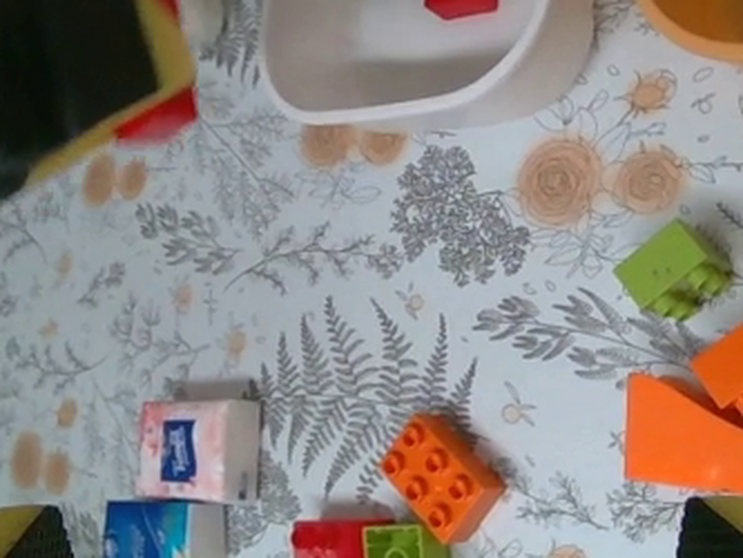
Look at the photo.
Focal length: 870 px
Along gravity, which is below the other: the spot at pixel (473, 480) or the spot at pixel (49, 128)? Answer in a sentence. The one that's lower is the spot at pixel (473, 480).
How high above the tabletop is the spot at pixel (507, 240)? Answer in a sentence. Relative to the tabletop, the height of the spot at pixel (507, 240) is 0.0 cm.
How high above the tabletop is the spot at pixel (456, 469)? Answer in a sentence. Relative to the tabletop, the height of the spot at pixel (456, 469) is 2.0 cm.
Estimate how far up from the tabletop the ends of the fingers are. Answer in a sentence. To bring its tips level with the tabletop, the hand must descend 26.6 cm.
